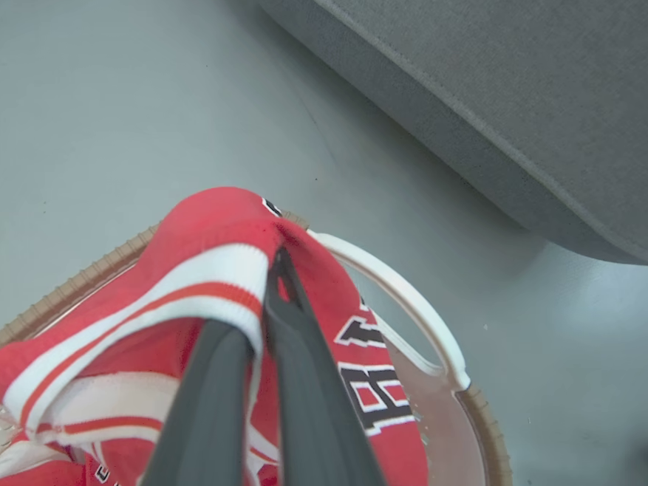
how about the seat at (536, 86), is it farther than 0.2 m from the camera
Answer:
yes
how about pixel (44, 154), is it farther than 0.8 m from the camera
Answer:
no
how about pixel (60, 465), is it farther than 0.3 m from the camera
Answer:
no
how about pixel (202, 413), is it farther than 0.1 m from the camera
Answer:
no
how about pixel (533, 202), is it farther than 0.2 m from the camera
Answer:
yes
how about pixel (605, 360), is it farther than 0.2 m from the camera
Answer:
yes
